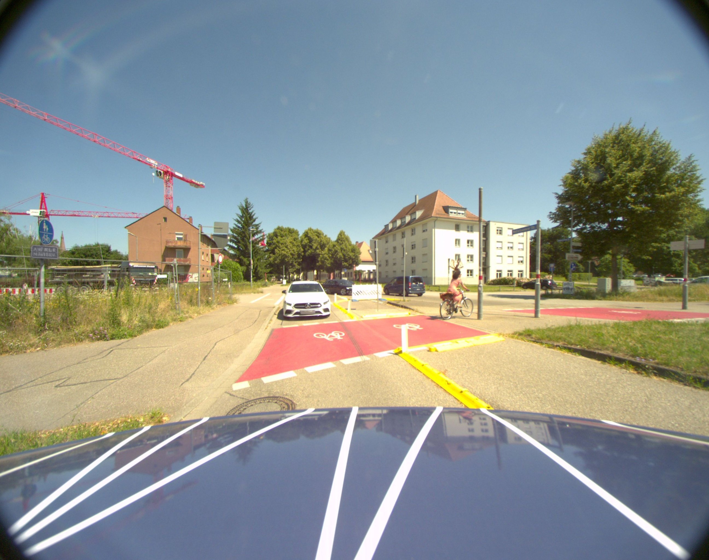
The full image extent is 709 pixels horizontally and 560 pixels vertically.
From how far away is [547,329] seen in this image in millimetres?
7720

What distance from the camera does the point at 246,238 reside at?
51.6 metres

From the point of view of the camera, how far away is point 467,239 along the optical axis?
4477 centimetres

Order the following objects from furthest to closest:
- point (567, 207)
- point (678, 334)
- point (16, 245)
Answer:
point (16, 245), point (567, 207), point (678, 334)

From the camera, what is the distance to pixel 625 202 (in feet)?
53.5

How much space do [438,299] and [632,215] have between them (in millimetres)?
17725

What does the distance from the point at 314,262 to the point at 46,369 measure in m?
73.3

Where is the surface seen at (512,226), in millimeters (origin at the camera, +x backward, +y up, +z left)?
(-48463, 10936, -30434)

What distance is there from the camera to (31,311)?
6.12 meters

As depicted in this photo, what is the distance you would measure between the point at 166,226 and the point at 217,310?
37.9 m

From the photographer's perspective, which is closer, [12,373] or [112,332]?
[12,373]

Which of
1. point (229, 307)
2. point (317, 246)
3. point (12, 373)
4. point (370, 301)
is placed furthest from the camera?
point (317, 246)

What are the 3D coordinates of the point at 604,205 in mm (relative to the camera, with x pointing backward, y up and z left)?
(-18809, 5818, -18746)

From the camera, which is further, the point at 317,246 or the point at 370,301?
the point at 317,246

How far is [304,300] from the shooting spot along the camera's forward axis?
31.2ft

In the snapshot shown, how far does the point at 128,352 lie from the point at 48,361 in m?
1.19

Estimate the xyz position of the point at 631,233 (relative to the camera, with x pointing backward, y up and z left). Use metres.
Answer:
(-17.11, 3.35, -18.92)

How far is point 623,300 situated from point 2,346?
26.4 metres

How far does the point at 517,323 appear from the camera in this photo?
8.58 m

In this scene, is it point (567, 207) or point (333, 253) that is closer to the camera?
point (567, 207)

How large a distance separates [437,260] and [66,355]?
42978 mm

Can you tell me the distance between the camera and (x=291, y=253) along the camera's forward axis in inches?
2682

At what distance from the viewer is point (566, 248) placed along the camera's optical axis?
68.6ft
